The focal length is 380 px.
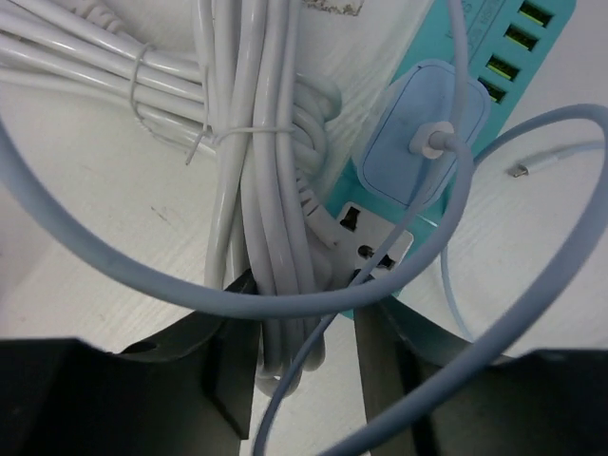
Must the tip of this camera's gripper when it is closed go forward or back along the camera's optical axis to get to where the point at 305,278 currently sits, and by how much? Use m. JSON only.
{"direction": "back", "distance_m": 0.025}

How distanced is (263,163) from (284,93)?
25 mm

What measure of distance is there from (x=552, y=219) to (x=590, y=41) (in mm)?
83

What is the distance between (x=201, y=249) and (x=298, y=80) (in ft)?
0.325

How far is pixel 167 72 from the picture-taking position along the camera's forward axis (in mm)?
152

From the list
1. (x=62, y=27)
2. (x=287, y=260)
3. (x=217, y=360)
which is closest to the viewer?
(x=217, y=360)

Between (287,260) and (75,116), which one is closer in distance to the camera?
(287,260)

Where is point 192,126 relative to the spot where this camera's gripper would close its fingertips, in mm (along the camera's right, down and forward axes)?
(-51, -65, 13)

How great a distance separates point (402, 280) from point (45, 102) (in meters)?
0.201

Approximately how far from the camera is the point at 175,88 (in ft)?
0.497

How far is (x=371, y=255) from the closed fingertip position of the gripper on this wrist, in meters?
0.030

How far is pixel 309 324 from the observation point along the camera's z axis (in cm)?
12.9

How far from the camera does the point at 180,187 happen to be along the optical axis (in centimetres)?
19.2

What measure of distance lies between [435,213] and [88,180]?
0.174 m

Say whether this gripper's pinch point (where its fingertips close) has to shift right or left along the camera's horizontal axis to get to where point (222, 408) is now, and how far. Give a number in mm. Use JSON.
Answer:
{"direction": "left", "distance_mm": 18}

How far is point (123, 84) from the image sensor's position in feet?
0.502

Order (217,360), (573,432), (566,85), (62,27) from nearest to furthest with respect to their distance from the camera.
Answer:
(573,432) < (217,360) < (62,27) < (566,85)

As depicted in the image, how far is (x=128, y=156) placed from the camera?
190 mm

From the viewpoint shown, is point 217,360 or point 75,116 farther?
point 75,116

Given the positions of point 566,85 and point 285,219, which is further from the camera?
point 566,85

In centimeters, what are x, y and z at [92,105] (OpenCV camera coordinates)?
(-11.0, -6.5, 18.6)

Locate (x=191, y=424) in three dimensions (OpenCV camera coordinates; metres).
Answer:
(-0.021, 0.034, 0.066)

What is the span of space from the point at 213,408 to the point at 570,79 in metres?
0.201

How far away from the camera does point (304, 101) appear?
15.5 cm

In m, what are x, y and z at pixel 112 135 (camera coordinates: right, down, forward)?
(-0.101, -0.050, 0.189)

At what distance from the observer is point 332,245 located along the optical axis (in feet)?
0.451

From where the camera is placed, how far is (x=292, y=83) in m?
0.127
